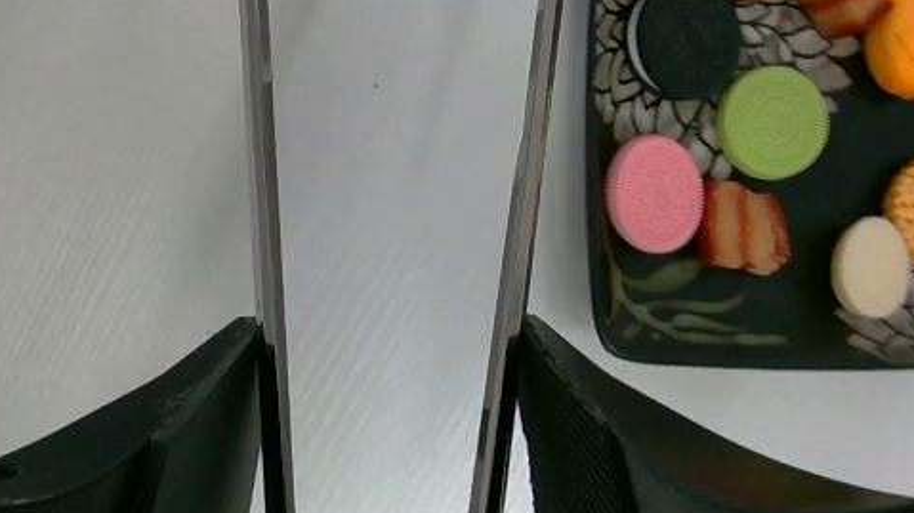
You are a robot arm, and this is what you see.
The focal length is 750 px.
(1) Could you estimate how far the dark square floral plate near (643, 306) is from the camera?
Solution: 27.8 centimetres
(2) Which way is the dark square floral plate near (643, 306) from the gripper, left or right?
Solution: right
